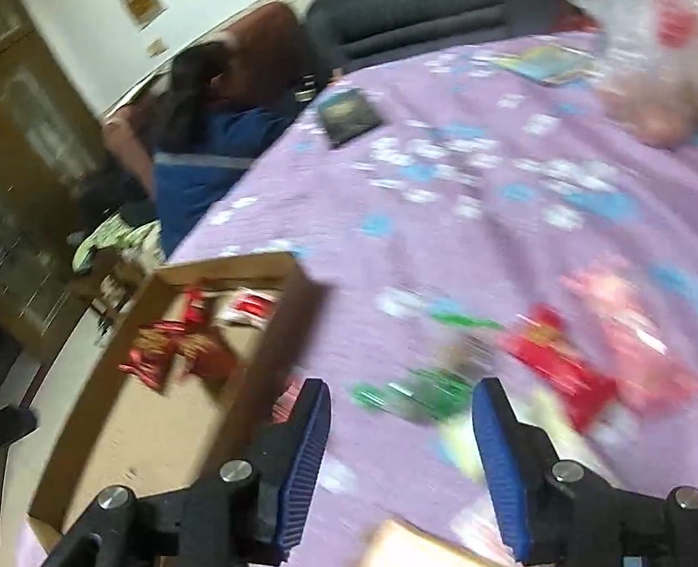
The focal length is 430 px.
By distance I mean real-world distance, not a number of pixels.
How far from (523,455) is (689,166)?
11.47 inches

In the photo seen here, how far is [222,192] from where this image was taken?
964 millimetres

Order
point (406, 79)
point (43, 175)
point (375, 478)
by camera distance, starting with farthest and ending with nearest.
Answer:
point (43, 175), point (406, 79), point (375, 478)

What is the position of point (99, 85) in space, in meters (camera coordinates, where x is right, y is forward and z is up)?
(-1.967, 2.604, 1.493)

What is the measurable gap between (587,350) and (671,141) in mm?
205

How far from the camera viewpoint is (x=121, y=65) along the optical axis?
236.4cm

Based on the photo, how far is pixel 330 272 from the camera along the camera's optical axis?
0.345 m

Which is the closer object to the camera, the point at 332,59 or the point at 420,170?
the point at 420,170

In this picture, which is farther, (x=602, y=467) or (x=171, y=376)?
(x=171, y=376)

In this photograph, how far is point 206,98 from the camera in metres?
0.936

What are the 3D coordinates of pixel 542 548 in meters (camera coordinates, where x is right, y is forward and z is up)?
(0.033, 0.058, -0.047)

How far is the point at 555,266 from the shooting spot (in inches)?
9.52

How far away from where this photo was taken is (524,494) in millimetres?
68

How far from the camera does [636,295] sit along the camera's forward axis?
18.6 cm

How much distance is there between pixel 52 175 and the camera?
2.569 m

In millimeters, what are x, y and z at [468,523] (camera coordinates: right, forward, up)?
(53, 170, -112)

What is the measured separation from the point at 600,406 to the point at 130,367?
1.208ft

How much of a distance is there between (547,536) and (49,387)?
3.282 meters

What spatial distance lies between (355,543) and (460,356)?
0.116m

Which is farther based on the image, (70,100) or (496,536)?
(70,100)

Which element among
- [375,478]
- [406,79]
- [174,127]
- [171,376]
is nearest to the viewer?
[375,478]

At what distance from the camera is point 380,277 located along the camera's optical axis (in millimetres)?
312

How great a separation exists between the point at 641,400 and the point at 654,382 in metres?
0.011
